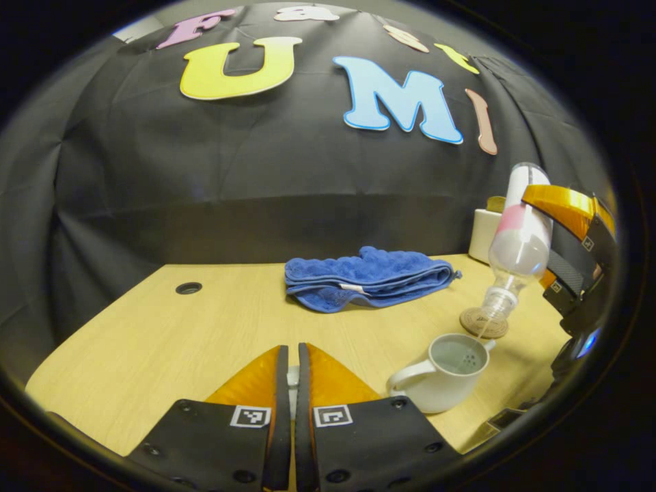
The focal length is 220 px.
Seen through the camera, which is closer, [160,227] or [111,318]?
[111,318]

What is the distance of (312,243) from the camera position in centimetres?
52.8

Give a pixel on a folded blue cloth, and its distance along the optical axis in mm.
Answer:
(366, 277), 410 mm

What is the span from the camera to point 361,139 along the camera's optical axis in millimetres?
473

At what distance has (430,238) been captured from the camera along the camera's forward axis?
58.9cm

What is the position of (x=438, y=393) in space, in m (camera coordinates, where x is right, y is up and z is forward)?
(0.096, -0.128, 0.119)

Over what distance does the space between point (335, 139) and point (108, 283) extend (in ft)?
2.611

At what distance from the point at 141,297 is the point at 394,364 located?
1.517 ft

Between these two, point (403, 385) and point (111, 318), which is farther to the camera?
point (111, 318)

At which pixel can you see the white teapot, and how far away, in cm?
(443, 376), 12.2 cm

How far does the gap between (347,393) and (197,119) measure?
612 millimetres

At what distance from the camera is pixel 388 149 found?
1.613ft

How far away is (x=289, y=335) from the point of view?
0.890 feet

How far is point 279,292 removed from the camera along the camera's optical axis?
403mm

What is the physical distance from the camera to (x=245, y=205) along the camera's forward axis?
46.8cm

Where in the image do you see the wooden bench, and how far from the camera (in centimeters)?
(154, 342), 20.1 centimeters

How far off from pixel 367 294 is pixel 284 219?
0.272 m

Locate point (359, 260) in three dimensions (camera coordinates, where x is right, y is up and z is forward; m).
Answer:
(0.070, -0.036, 0.472)

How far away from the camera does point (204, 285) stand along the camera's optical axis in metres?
0.402

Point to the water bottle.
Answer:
[516, 239]

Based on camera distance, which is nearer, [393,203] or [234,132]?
[234,132]

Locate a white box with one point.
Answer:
[484, 234]

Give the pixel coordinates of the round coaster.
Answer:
[482,323]
